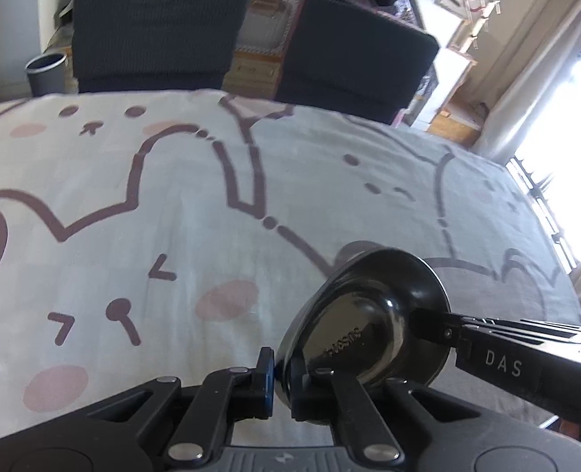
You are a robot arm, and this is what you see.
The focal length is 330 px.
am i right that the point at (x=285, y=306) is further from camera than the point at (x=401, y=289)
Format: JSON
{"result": true}
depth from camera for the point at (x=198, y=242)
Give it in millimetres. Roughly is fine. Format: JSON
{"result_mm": 262}
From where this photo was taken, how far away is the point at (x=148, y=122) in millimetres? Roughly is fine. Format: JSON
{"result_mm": 336}
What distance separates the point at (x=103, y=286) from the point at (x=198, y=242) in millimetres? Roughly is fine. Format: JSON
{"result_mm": 85}
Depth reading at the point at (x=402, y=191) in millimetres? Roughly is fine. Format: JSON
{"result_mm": 387}
